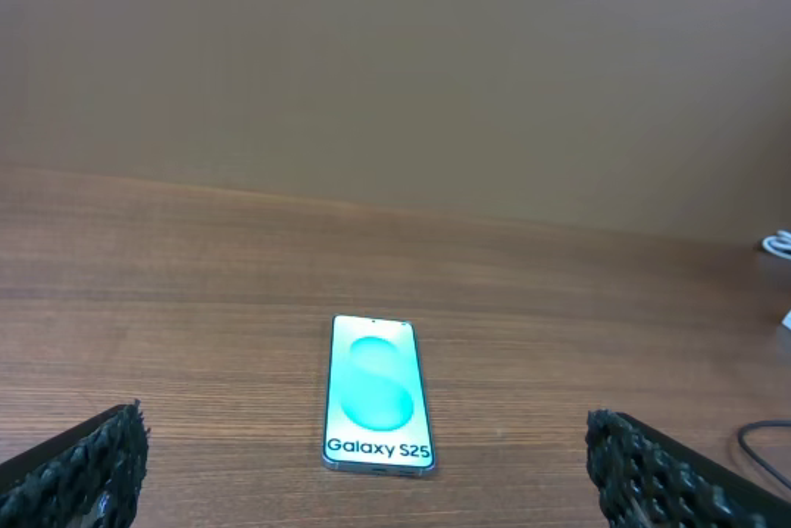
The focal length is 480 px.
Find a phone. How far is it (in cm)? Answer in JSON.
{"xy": [378, 433], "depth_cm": 30.7}
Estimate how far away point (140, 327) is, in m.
0.355
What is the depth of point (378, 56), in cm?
53.2
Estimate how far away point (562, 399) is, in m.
0.371
